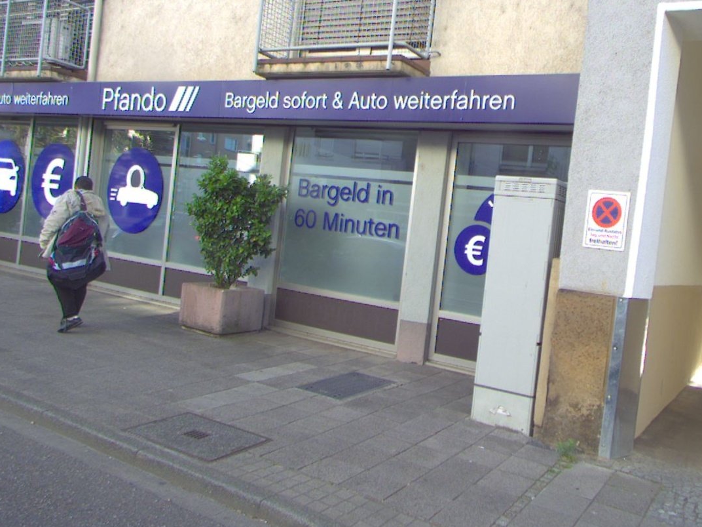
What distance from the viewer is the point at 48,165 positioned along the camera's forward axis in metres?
11.0

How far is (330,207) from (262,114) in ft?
4.21

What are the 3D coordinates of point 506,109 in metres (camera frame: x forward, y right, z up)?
(5.87, 1.45, 1.38)

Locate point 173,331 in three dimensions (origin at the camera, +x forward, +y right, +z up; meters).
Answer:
(7.60, -1.95, -0.73)

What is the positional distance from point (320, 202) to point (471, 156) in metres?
2.14

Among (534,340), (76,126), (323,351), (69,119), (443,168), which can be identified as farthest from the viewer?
(76,126)

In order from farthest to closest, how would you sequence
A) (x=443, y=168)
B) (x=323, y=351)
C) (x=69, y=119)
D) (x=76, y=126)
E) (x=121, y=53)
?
(x=76, y=126) → (x=69, y=119) → (x=121, y=53) → (x=323, y=351) → (x=443, y=168)

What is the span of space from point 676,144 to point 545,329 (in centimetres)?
176

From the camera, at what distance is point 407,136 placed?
309 inches

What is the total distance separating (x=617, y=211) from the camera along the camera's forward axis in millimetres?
4389

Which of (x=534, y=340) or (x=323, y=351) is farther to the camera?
(x=323, y=351)

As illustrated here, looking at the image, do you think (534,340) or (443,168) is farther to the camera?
(443,168)

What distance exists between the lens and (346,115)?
22.8 feet

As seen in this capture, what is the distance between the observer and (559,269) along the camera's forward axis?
15.2 feet

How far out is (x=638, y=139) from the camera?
4293 mm

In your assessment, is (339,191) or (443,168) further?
(339,191)

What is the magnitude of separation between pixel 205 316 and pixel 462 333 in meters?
2.88

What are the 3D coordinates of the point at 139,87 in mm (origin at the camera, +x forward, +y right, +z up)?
(8877, -2724, 2215)

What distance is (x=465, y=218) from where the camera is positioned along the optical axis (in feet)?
22.3

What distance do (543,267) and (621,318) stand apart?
68 cm

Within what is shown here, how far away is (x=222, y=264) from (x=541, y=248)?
164 inches

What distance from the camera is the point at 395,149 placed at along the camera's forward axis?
929 cm

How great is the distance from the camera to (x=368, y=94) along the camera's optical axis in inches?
267
